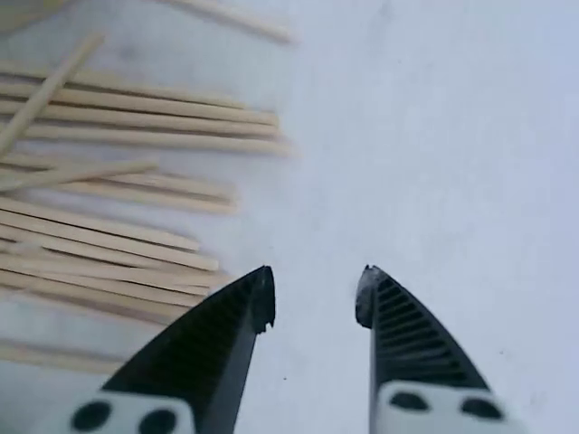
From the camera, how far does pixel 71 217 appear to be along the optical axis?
17.8cm

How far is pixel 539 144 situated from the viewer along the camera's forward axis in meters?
0.201

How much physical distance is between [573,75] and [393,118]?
0.091m

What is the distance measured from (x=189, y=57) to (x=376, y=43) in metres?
0.081

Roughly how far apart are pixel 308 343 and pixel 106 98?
0.478 feet

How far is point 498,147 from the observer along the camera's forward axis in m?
0.198

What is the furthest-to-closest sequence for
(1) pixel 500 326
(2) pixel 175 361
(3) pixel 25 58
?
(1) pixel 500 326
(3) pixel 25 58
(2) pixel 175 361

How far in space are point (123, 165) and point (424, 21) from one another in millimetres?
146

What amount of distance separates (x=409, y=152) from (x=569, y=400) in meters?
0.176

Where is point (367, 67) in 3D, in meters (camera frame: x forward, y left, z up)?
(0.183, -0.037, 0.064)

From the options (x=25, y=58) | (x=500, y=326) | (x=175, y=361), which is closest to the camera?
(x=175, y=361)

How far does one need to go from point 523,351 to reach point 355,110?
158 mm

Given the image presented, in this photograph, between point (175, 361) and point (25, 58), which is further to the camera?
point (25, 58)

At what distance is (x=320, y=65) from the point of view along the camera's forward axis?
181 millimetres

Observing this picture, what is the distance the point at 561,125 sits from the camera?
201mm

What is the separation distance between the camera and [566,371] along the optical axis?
0.228 metres

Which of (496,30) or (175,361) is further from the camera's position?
(496,30)

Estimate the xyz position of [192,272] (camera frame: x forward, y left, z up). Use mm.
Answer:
(190, 43, -28)

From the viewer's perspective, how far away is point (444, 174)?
19.7 centimetres

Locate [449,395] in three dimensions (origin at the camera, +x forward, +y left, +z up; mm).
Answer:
(79, -31, -35)

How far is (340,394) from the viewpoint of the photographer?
0.213 metres

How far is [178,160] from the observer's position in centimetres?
18.0
